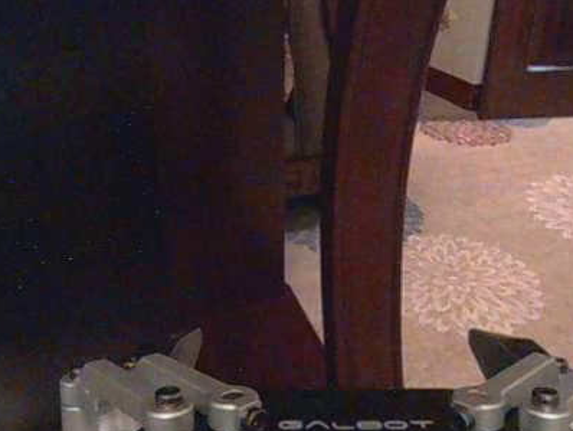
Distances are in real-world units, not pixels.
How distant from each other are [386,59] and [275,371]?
50.5 centimetres

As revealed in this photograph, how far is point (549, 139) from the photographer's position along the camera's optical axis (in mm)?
1731

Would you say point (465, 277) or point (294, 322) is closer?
point (294, 322)

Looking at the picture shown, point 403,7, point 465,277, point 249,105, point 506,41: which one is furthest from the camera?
point 506,41

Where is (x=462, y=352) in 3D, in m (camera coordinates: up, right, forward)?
(-0.216, 0.280, 0.881)

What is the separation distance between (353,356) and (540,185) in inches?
44.12

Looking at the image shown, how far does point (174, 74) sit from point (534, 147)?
52.15 inches

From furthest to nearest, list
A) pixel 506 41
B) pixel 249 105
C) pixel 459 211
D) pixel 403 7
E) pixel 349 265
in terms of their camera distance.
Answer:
pixel 506 41
pixel 459 211
pixel 249 105
pixel 349 265
pixel 403 7

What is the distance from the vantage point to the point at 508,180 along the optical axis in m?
1.456

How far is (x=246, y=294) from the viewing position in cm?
87.9

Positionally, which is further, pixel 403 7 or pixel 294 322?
pixel 294 322

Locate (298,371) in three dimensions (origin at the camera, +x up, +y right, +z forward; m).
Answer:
(-0.212, 0.017, 0.769)

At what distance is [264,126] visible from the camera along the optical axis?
77.6 cm

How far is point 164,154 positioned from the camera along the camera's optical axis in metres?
0.730

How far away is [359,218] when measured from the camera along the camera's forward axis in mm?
461

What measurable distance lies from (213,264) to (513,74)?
4.715 feet

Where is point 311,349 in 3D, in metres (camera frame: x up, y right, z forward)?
(-0.192, 0.037, 0.809)

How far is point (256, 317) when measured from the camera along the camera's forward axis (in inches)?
33.84

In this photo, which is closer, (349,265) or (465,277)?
(349,265)

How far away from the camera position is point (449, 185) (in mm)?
1427

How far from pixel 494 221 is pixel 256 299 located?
651 mm

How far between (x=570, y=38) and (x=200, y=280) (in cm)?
159.8

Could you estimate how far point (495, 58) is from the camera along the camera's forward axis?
5.972 ft
